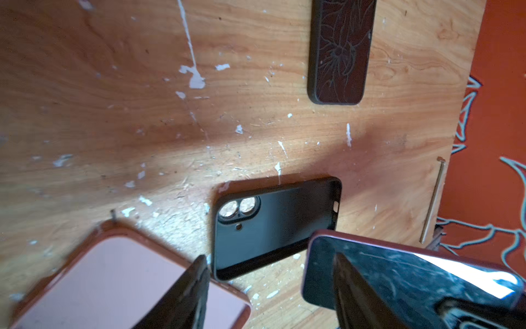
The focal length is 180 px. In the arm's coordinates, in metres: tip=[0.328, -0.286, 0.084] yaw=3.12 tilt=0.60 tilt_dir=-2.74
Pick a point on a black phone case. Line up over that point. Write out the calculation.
Black phone case: pixel (342, 21)
Where the gripper would land: (220, 207)
Offset right in the image ≈ 0.116 m
Offset up in the image ≈ 0.146 m
Image right, in the arm's axes = (cos(yaw), sin(yaw)) = (cos(3.12), sin(3.12)) = (-1.000, 0.022)
Image up, in the arm's axes = (-sin(yaw), cos(yaw)) = (-0.022, -1.000)
Move = offset right * image right + offset up * image up = 0.116 * (-1.000, 0.022) + 0.146 * (-0.022, -1.000) = (-0.119, -0.143) m
Goal = tip + move = (0.328, -0.286) + (-0.119, -0.143) = (0.209, -0.429) m
Distance to move = sqrt((-0.119)^2 + (-0.143)^2) = 0.186 m
Lined up to begin with (within 0.02 m)? 0.186 >= 0.02, so no
